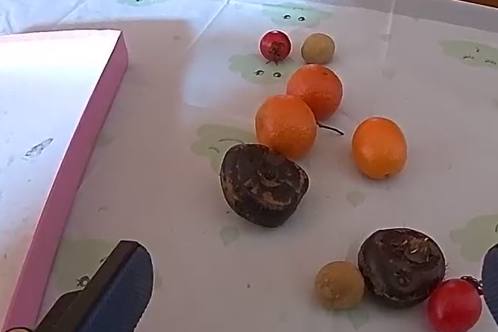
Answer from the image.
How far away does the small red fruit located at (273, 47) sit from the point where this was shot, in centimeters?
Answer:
36.9 centimeters
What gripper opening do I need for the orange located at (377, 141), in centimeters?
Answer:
3.4 centimeters
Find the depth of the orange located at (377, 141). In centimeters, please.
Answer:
27.8 centimeters
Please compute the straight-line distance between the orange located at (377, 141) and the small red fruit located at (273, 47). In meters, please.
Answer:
0.136 meters
